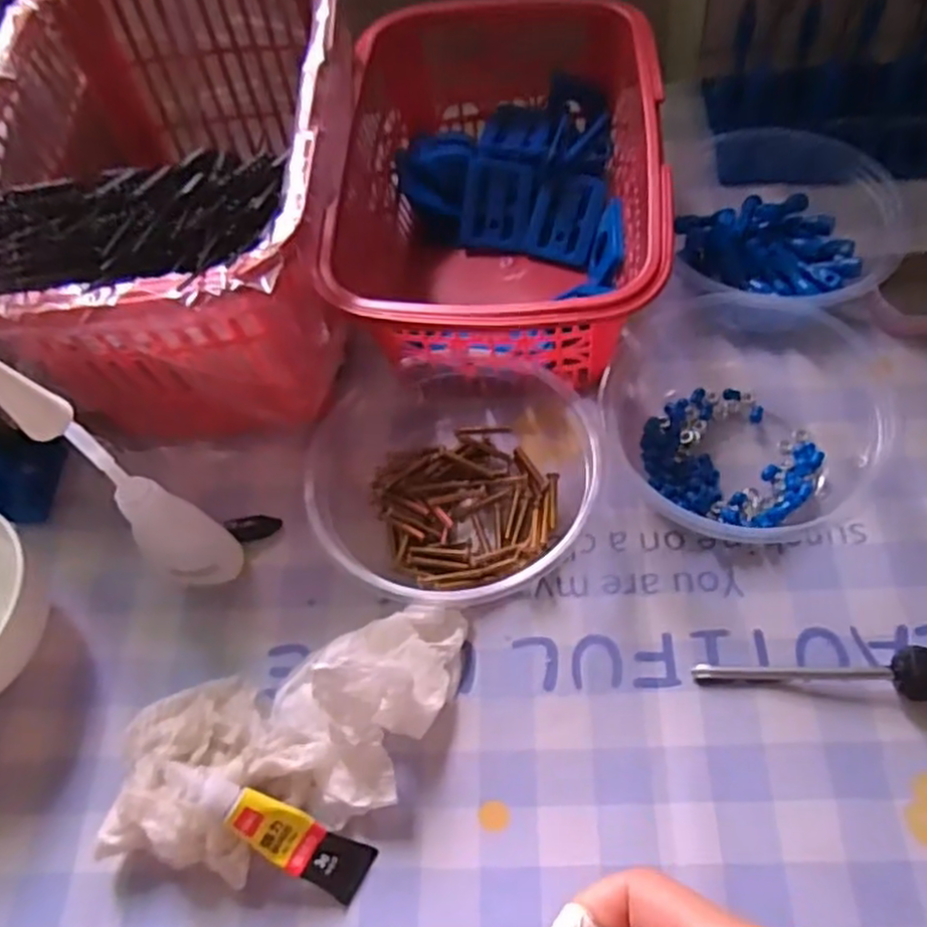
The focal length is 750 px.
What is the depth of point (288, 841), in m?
0.261
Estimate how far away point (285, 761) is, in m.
0.252
